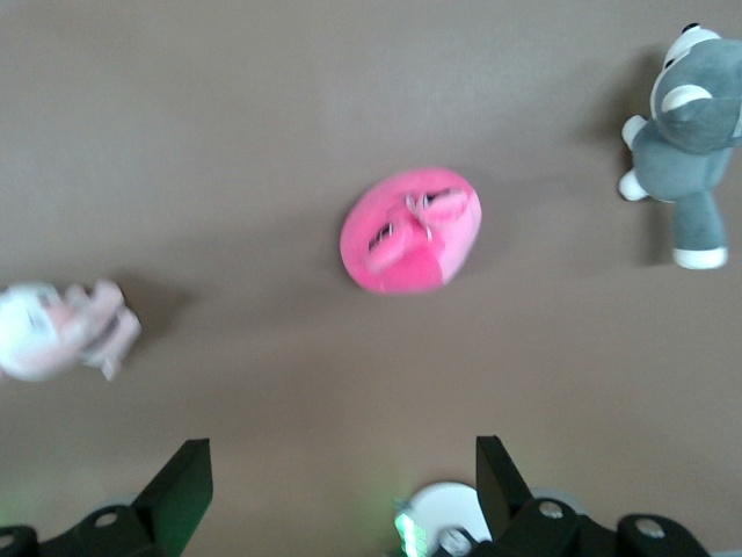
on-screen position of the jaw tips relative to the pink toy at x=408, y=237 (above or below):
Below
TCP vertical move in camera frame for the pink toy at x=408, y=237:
Up
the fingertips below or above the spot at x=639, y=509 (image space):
Above
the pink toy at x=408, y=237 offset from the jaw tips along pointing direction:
32 cm
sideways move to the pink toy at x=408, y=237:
5 cm right
